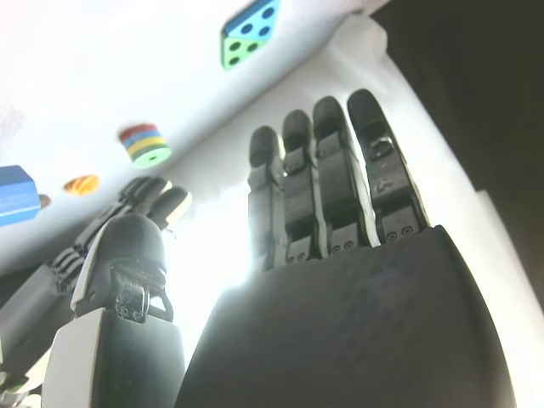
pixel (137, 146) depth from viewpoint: 32.5 cm.
